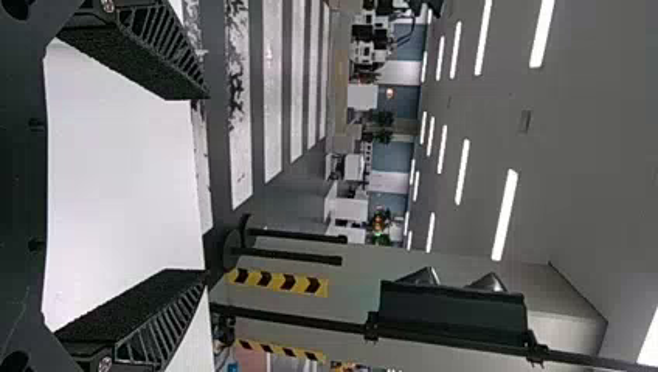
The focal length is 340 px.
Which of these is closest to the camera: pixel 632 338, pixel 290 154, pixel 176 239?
pixel 176 239

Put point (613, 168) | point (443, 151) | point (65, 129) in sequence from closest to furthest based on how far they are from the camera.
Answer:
point (65, 129)
point (613, 168)
point (443, 151)

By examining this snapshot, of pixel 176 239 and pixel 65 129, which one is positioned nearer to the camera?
pixel 65 129

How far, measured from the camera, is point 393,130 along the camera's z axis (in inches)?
461.16

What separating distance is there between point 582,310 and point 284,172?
3.035m

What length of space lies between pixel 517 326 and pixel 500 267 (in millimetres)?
1419

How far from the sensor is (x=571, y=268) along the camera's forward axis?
2.686 metres

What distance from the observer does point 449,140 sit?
7.998 meters

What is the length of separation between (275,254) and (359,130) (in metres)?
6.255

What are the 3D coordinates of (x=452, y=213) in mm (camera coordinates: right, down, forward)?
(2534, 592, 6919)

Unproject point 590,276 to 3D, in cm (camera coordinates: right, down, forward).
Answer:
(192.4, 68.1, 245.4)

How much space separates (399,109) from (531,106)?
808.5 centimetres

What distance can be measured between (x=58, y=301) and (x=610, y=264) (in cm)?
294.2

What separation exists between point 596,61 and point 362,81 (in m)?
7.165

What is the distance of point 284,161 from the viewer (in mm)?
3975

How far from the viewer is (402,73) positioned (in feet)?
37.441

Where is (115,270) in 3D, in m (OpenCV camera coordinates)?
(-0.307, 0.124, 0.479)

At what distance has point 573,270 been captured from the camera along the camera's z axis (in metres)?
2.669

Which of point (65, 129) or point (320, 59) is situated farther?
point (320, 59)

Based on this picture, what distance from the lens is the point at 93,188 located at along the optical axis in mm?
433

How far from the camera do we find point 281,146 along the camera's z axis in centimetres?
378.2

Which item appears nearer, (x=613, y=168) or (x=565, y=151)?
(x=613, y=168)

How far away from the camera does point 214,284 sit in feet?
8.079
